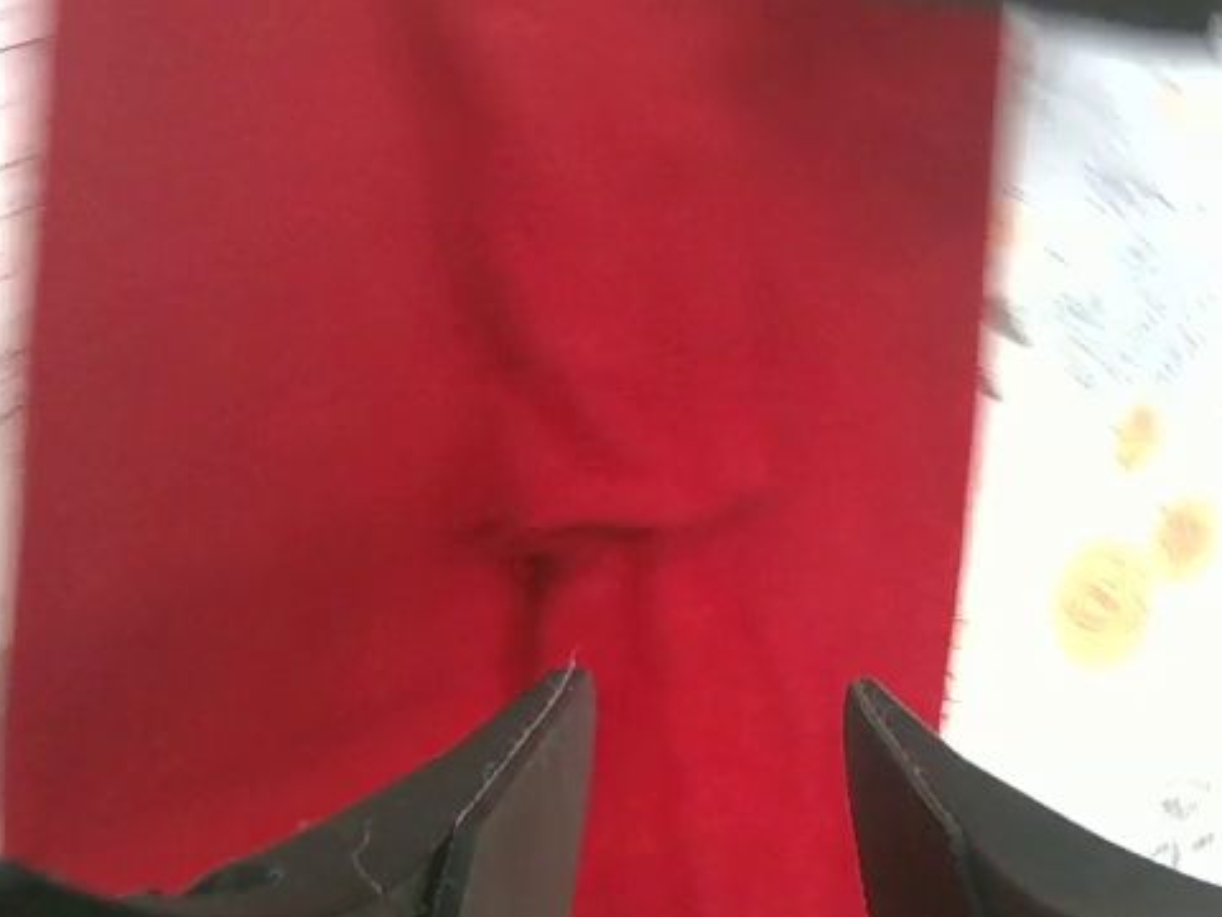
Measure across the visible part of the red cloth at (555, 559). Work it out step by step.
True size ≈ 23.7 cm
Edges: (24, 522), (954, 587)
Size in the image = √((954 - 24)² + (587 - 522)²) = 932 px
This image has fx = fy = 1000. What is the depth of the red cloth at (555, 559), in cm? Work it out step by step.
Depth = focal length × true size / size in the image = 1000 × 23.7 / 932 = 25.4 cm
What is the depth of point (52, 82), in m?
0.213
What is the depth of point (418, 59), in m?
0.234
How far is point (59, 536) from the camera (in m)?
0.215
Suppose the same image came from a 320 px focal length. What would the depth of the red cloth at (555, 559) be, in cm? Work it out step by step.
Depth = focal length × true size / size in the image = 320 × 23.7 / 932 = 8.1 cm
